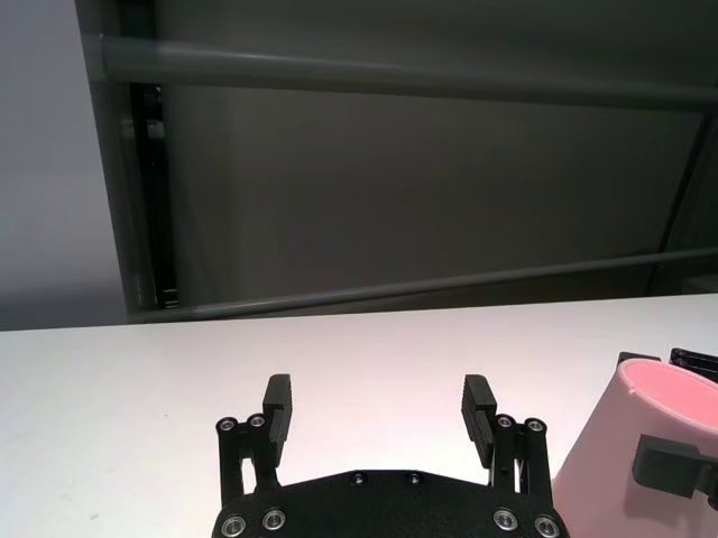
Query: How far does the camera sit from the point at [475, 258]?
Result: 1081 millimetres
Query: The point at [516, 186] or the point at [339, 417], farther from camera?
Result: the point at [516, 186]
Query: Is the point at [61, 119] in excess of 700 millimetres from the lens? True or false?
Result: false
